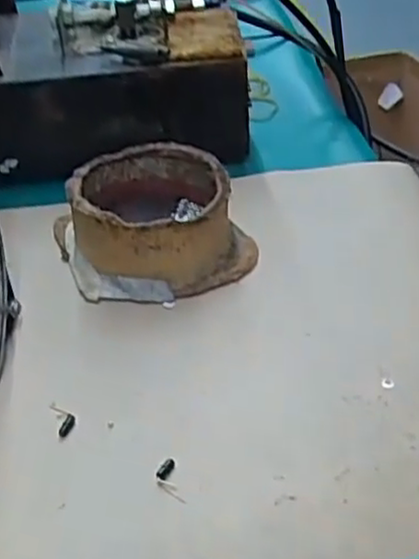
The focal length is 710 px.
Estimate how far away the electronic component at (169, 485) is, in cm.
28.0
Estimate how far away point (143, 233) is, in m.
0.361
